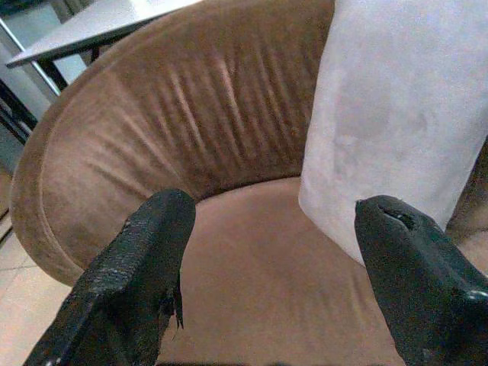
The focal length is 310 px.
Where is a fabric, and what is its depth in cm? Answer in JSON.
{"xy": [195, 106], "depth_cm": 63.6}
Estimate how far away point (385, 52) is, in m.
0.341
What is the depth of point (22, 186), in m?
0.543
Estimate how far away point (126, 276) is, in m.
0.060
